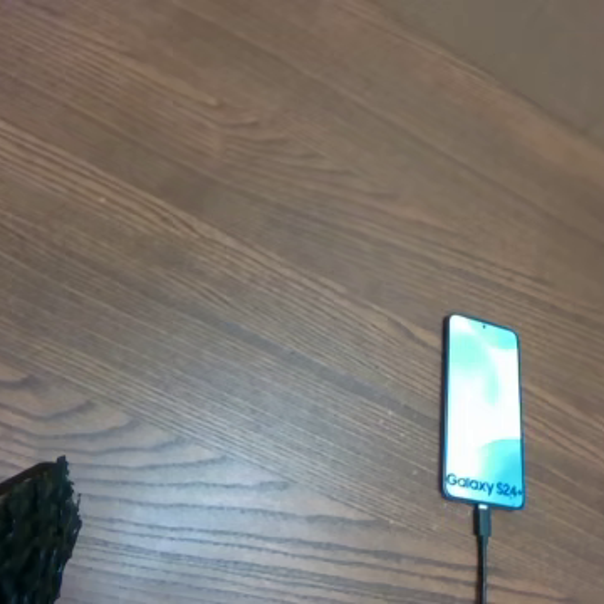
What's the physical length of the phone near <480, 369>? A rough figure will do.

153 mm

How far away does the phone near <480, 369> sit from the point where this was shot? A rough figure will do.

469 mm

